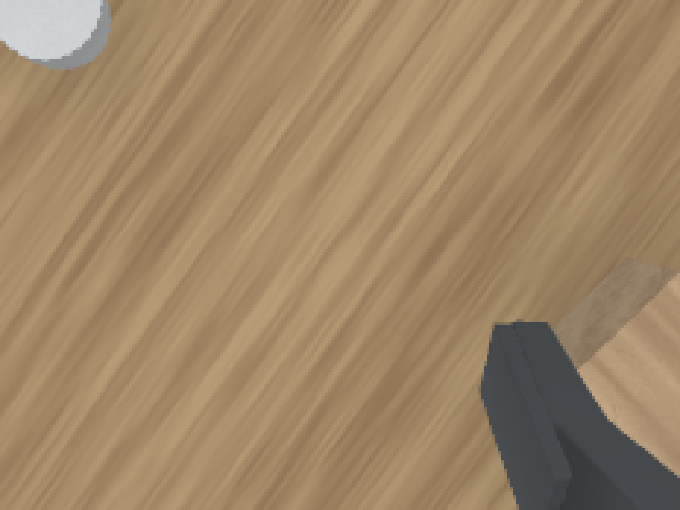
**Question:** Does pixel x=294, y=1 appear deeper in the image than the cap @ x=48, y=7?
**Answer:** yes

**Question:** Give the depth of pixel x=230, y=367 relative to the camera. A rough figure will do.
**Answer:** The camera is 19 centimetres from pixel x=230, y=367.

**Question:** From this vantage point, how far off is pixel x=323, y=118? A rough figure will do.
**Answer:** 19 centimetres.

